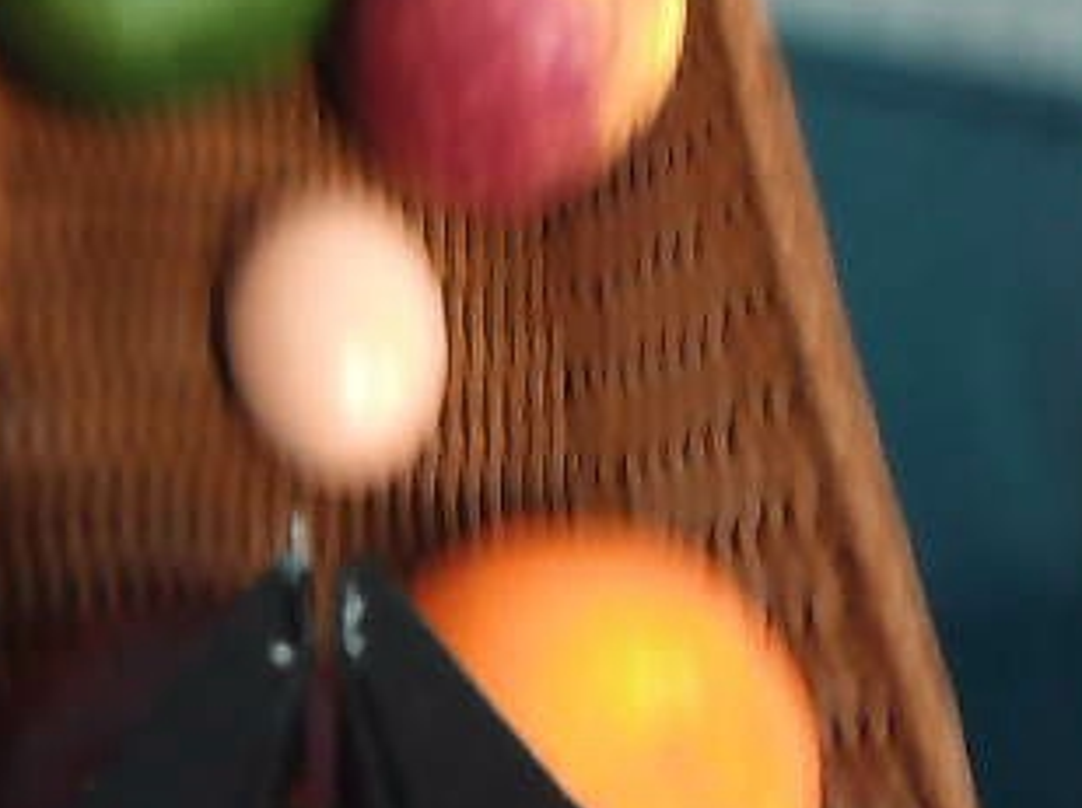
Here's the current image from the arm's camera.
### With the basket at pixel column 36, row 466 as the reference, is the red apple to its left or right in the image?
right

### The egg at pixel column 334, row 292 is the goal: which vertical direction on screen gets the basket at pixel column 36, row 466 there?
up

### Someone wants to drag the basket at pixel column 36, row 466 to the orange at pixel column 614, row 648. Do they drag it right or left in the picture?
right

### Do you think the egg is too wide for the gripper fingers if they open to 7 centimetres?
No.

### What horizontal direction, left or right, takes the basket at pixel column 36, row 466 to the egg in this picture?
right

